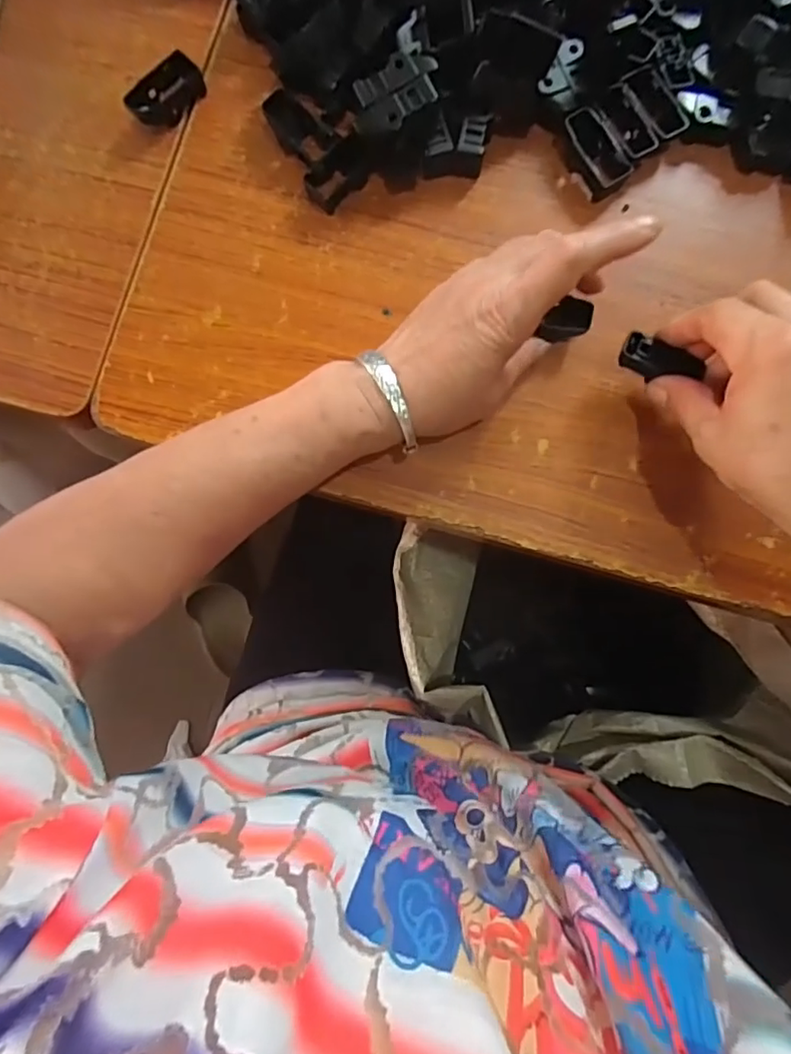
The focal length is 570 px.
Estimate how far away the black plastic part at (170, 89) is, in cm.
36.4
